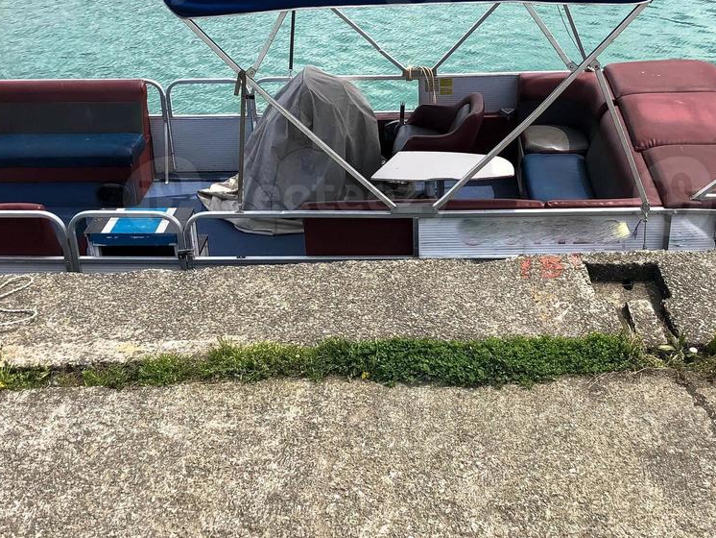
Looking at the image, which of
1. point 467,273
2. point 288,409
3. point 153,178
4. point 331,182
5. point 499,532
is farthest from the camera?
point 153,178

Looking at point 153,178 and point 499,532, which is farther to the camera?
point 153,178

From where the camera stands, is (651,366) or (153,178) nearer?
(651,366)

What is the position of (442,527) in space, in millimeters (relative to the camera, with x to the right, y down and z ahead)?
(347, 1046, 3857)

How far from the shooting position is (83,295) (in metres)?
5.49

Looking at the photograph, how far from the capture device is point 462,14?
55.0ft

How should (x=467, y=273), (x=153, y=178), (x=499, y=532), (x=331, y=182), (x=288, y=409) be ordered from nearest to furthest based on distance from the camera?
(x=499, y=532) → (x=288, y=409) → (x=467, y=273) → (x=331, y=182) → (x=153, y=178)

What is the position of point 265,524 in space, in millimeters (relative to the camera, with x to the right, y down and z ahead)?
(-376, 1042, 3938)

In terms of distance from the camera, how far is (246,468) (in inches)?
166

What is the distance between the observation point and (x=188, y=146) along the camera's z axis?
8.88 m

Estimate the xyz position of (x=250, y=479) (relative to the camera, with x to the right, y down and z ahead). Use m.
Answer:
(-0.46, 0.91, 4.16)

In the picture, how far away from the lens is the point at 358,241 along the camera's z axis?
269 inches

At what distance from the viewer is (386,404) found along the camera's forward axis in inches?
178

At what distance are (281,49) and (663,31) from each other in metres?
6.46

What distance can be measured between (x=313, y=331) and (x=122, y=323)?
41.4 inches

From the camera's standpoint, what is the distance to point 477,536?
3.81m

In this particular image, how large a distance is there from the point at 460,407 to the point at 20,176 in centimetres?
545

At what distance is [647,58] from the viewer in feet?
48.9

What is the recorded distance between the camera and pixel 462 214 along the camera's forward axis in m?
6.60

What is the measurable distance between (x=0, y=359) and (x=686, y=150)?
15.7 feet

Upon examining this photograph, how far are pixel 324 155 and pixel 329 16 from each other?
10.7 meters

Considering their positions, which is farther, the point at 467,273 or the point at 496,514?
the point at 467,273

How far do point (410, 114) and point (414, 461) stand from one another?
4508mm
